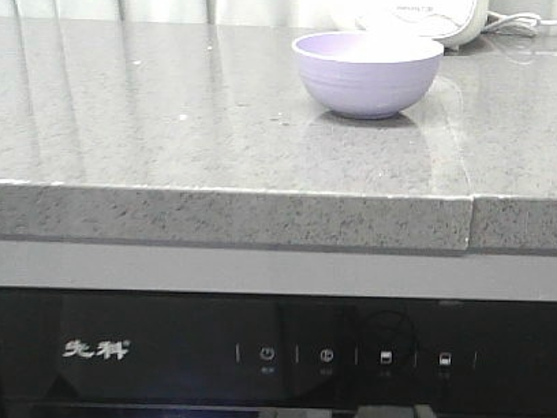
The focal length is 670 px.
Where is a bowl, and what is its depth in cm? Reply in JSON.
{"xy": [363, 74], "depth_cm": 55.1}
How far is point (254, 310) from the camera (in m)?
0.520
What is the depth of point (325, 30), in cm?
100.0
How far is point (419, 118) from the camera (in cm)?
61.4
